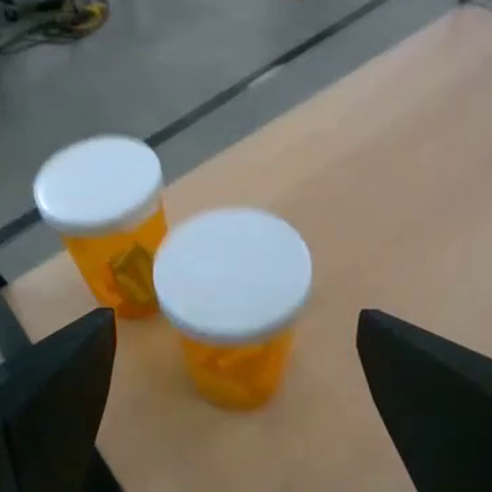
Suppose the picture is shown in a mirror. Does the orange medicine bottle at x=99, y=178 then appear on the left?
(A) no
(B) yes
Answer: A
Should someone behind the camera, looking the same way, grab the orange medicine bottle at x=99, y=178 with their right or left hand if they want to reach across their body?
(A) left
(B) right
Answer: B
